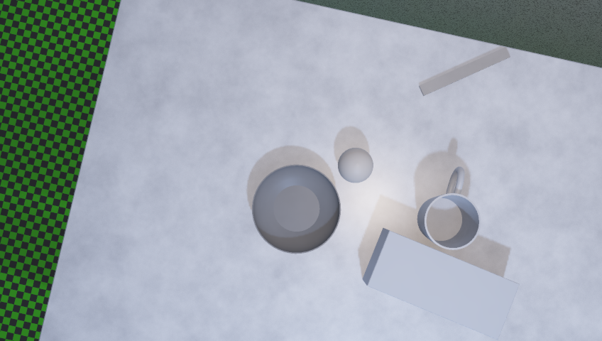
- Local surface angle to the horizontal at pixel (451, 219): 0°
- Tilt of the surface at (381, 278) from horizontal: 0°
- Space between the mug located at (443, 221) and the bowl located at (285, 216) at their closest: 11.8 cm
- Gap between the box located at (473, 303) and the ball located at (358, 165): 7.8 cm
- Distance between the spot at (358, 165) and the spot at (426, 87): 17.3 cm
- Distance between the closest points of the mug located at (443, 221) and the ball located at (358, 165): 9.2 cm
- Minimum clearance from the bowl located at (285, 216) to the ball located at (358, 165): 1.7 cm
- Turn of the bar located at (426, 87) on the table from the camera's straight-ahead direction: 64°
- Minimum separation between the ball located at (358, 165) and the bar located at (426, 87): 12.9 cm
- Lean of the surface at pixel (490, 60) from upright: 89°
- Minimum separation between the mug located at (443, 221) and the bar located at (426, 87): 12.3 cm
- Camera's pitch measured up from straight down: 2°
